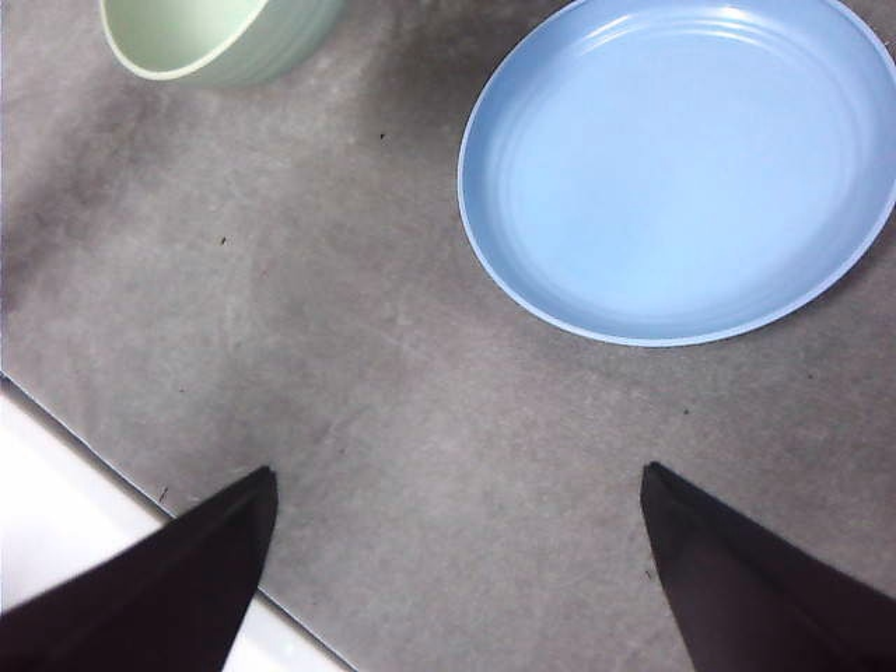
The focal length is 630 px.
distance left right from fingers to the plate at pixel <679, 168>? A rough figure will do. right by 11 centimetres
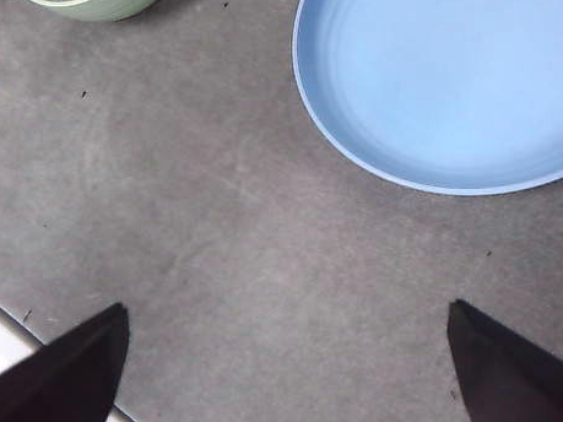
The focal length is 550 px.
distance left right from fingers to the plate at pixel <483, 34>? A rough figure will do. right by 11 centimetres
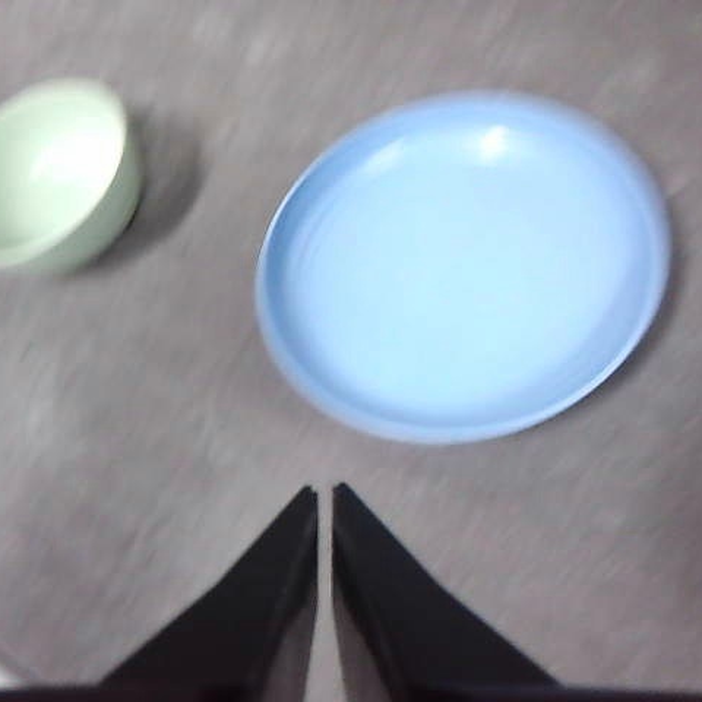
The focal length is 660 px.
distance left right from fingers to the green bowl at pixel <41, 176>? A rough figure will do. left by 20 centimetres
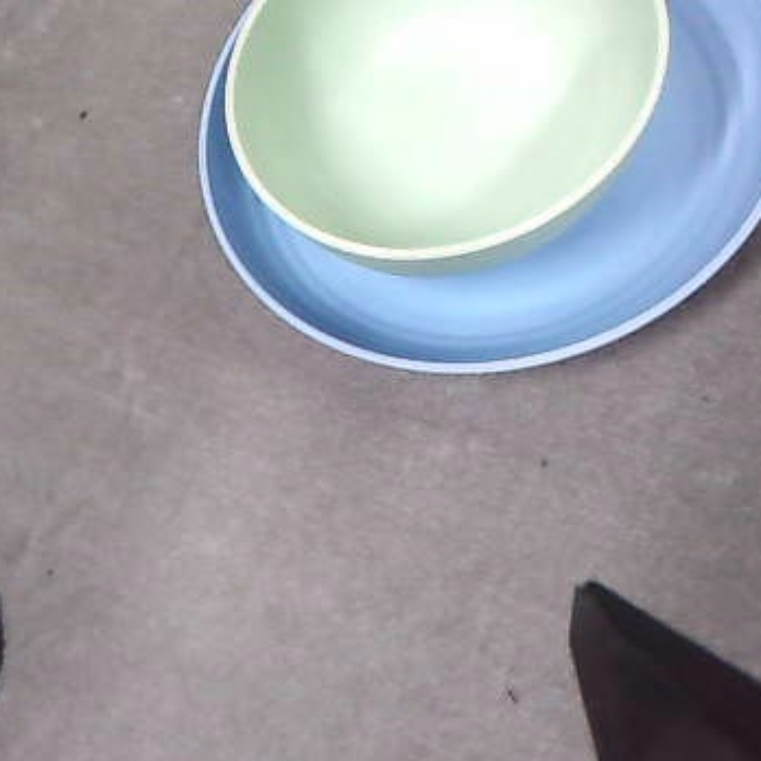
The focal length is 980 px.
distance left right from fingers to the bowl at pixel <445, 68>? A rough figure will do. right by 6 centimetres
